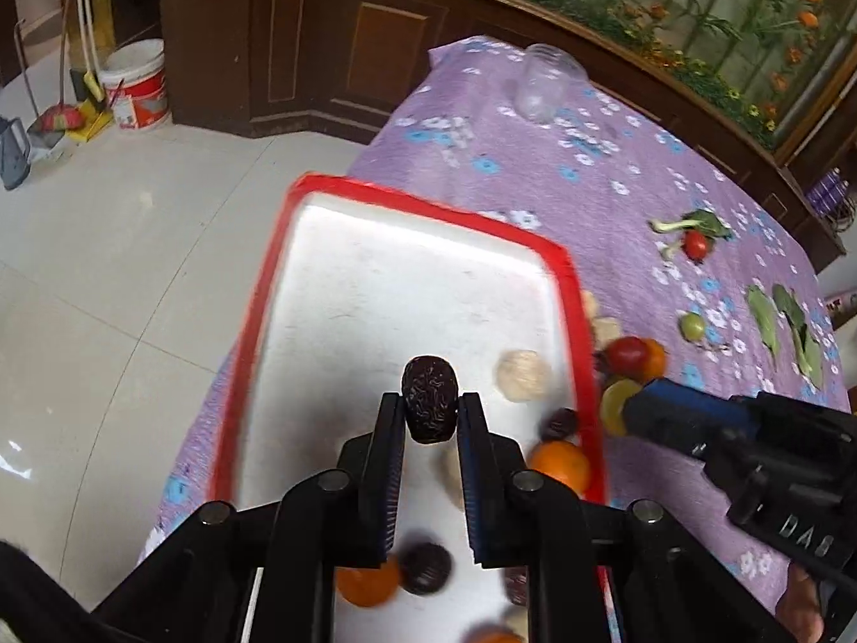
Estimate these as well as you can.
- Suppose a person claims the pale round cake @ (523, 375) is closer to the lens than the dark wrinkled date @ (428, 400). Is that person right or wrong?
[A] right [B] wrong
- [B]
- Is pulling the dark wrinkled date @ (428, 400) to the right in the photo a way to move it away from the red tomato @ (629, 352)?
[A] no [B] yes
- [A]
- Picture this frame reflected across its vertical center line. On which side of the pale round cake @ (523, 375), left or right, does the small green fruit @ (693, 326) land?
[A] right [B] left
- [B]
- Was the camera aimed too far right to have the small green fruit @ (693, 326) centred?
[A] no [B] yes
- [A]
